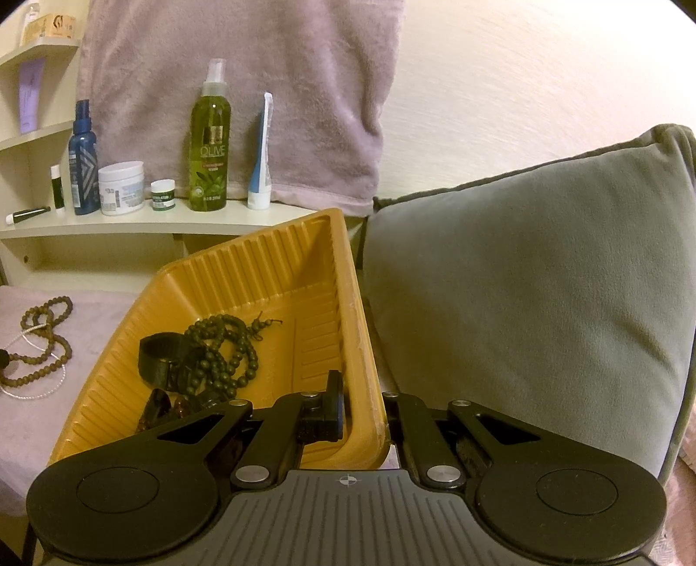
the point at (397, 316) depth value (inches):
11
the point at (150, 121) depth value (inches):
12
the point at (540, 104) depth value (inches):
16
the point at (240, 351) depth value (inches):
10
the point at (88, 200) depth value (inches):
12
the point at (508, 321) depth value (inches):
8
